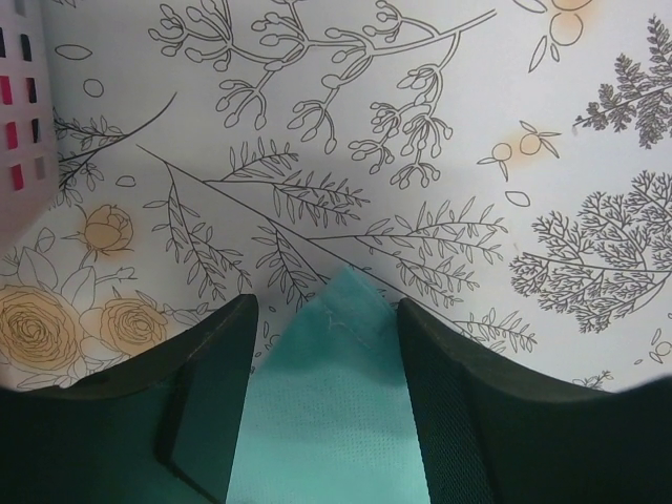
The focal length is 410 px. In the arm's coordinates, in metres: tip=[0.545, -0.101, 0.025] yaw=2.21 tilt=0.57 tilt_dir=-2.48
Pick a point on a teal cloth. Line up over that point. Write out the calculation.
Teal cloth: pixel (328, 436)
Going straight down, the gripper lands at: (324, 303)
Offset right in the image ~ 0.002 m
Offset up in the image ~ -0.060 m
Image right, in the arm's axes = (cos(yaw), sin(yaw)) = (cos(2.21), sin(2.21)) = (-0.597, 0.803)
Image up, in the arm's axes = (-sin(yaw), cos(yaw)) = (-0.803, -0.597)
Move = offset right * image right + offset up * image up = 0.002 * (-0.597, 0.803) + (-0.060) * (-0.803, -0.597) = (0.047, 0.037) m
New position = tip + move = (0.545, -0.101) + (0.047, 0.037) = (0.592, -0.064) m
Length of the move = sqrt(0.047**2 + 0.037**2) = 0.060 m
Lined up before moving (within 0.02 m)? 0.060 >= 0.02, so no
